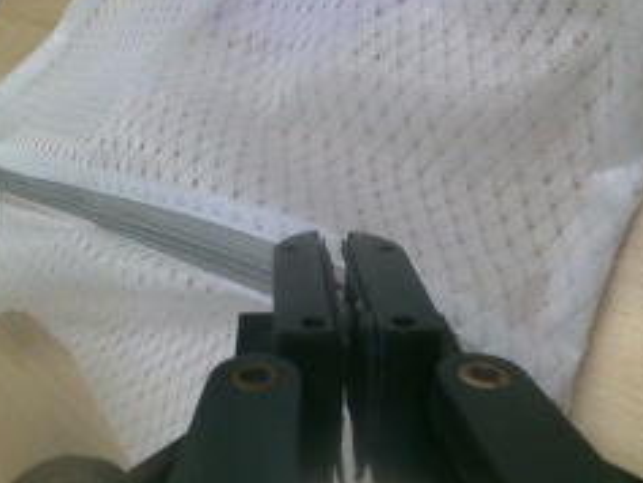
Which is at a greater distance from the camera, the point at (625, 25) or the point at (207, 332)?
The point at (207, 332)
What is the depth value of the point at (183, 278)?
178 mm
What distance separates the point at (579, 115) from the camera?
142 mm
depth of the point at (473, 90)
153 mm
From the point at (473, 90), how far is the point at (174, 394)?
122 mm
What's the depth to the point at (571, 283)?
126 mm
